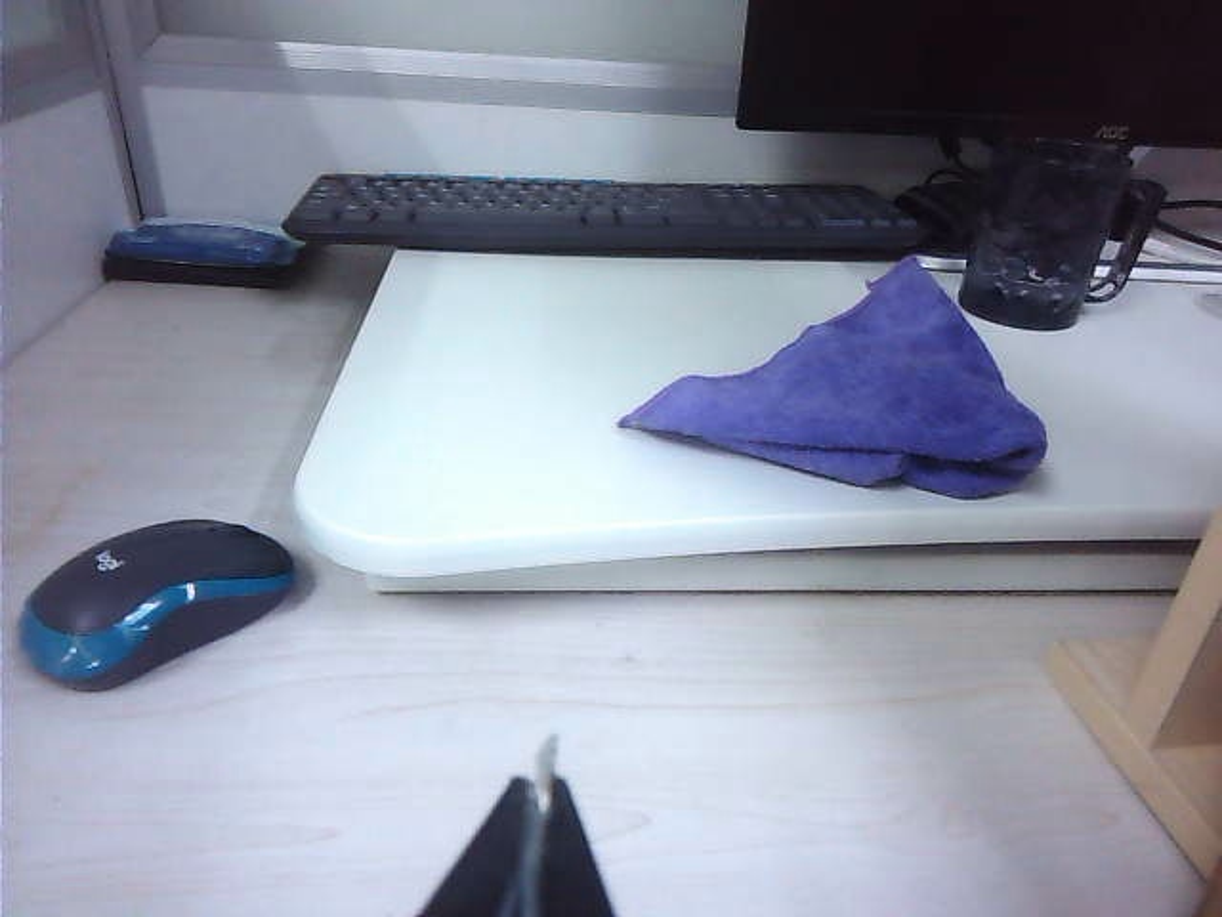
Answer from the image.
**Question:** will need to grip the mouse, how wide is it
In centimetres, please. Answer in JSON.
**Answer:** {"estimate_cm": 5.0}

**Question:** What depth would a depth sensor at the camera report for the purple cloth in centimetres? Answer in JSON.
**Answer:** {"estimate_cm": 37.0}

